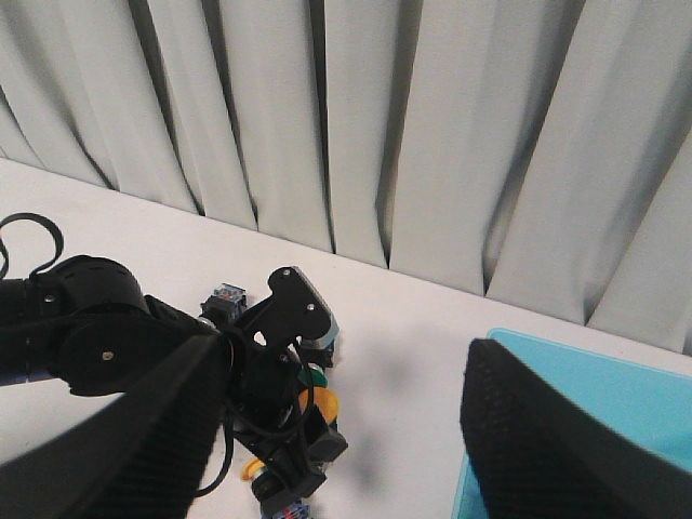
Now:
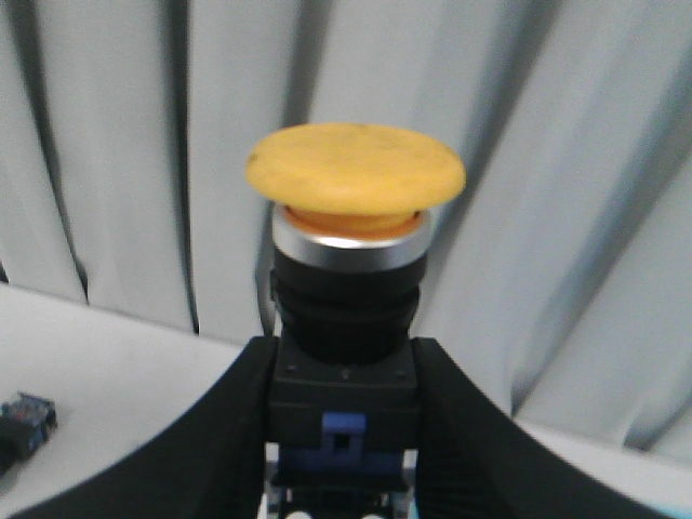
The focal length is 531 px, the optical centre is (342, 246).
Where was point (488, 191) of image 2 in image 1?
[548, 135]
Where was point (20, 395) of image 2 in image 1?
[224, 285]
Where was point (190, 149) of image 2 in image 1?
[328, 114]
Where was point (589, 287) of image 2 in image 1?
[643, 210]
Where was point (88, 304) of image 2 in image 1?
[258, 231]
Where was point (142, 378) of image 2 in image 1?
hidden
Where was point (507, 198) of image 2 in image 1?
[561, 139]
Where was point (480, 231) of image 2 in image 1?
[543, 166]
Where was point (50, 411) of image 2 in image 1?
[243, 295]
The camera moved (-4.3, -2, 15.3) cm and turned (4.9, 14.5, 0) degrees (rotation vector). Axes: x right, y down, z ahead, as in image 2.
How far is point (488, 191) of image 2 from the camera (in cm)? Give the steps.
Same point in image 1: (548, 135)
Lens distortion: small
Without the rotation = (548, 135) rotated by (-4.9, -14.5, 0) degrees = (403, 187)
Parallax in x = 403 - 488 = -85 px
Pixels from centre = 403 - 342 = 61 px
Depth = (focal length * move right - pixels from centre * move ahead) / parallax = (531 * (-4.3) - 61 * 15.3) / (-85) = (-2283.3 - 933.3) / (-85) = -3216.6 / (-85) = 37.8 cm
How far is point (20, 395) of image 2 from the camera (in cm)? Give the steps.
Same point in image 1: (224, 285)
Lens distortion: small
Without the rotation = (224, 285) rotated by (-4.9, -14.5, 0) degrees = (69, 337)
Parallax in y = 337 - 395 = -58 px
Pixels from centre = 337 - 246 = 91 px
Depth = (focal length * move down - pixels from centre * move ahead) / parallax = (531 * (-2) - 91 * 15.3) / (-58) = (-1062 - 1392.3) / (-58) = -2454.3 / (-58) = 42.3 cm
